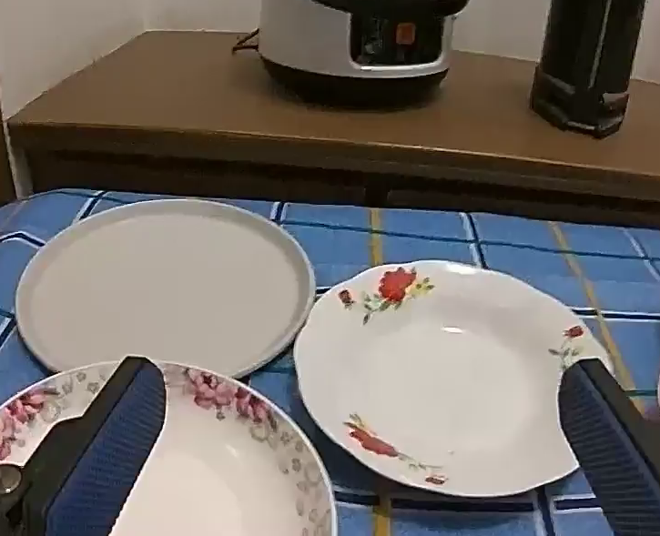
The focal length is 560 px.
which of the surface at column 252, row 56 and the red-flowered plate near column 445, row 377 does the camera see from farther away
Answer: surface at column 252, row 56
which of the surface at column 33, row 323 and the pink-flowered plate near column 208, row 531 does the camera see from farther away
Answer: surface at column 33, row 323
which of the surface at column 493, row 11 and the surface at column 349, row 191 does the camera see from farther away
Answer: surface at column 493, row 11
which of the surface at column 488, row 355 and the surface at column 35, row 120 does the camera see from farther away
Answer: surface at column 35, row 120
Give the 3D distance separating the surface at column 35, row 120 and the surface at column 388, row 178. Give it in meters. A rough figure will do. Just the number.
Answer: 0.35
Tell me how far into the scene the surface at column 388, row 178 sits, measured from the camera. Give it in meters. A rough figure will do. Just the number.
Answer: 0.50
